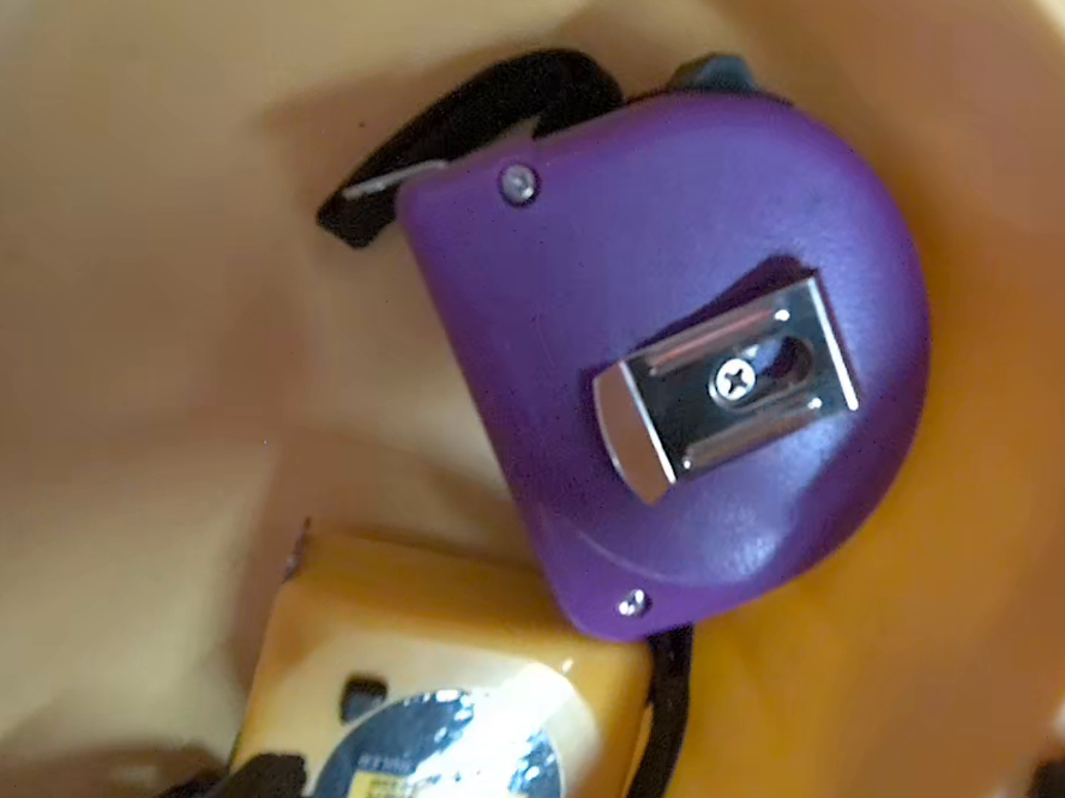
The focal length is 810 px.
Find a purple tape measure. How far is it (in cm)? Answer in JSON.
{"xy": [674, 280], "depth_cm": 10.2}
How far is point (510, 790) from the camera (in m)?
0.119
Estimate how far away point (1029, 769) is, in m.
0.091
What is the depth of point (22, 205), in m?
0.116
